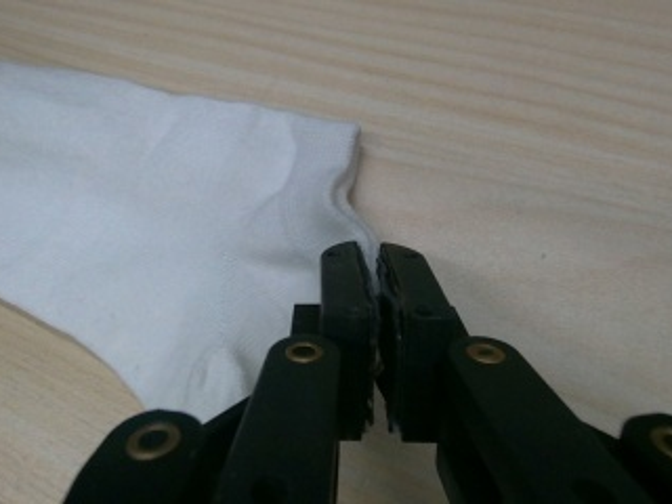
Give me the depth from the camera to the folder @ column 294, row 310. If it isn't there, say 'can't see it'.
can't see it

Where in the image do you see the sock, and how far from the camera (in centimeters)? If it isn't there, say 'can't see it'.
column 114, row 198, 12.0 centimetres

